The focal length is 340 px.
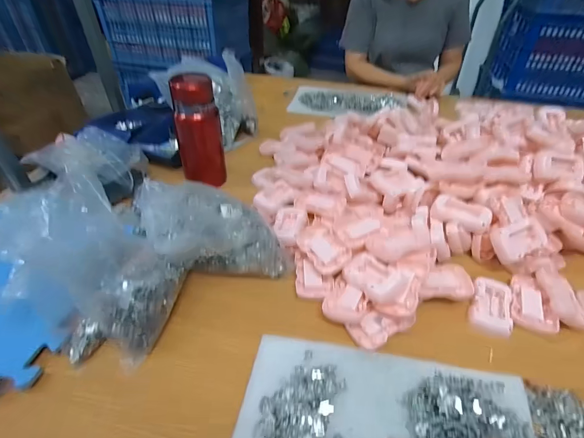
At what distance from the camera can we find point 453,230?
1.777 ft

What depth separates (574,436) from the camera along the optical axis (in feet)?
1.167

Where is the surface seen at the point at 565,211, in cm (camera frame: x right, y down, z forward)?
(44.6, -1.3, 55.9)

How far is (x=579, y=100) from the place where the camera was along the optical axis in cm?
217.5

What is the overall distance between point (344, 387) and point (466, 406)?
0.126 metres

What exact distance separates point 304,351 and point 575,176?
0.579 metres

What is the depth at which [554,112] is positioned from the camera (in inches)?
28.51

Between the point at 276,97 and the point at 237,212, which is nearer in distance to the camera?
the point at 237,212

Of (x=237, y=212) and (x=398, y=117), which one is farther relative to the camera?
(x=398, y=117)

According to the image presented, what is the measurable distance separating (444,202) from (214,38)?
2340 millimetres

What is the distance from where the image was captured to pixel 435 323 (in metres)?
0.461

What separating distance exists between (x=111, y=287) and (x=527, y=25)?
266.5 centimetres

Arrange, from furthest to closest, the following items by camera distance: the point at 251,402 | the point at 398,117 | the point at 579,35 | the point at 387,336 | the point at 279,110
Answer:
the point at 579,35 → the point at 279,110 → the point at 398,117 → the point at 387,336 → the point at 251,402

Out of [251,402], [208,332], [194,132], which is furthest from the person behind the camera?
[194,132]

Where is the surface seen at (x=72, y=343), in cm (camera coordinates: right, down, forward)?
(-27.0, 15.4, 42.2)

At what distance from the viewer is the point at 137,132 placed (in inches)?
35.89

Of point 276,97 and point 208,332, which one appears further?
point 276,97

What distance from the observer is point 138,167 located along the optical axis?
69.2 centimetres

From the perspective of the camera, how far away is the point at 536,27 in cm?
202.0

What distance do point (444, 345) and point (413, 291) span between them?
8.0 cm

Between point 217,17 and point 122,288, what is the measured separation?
2458 mm

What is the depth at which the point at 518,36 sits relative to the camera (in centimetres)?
214.9

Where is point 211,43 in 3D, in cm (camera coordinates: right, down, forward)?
(-56.5, -123.2, 239.8)
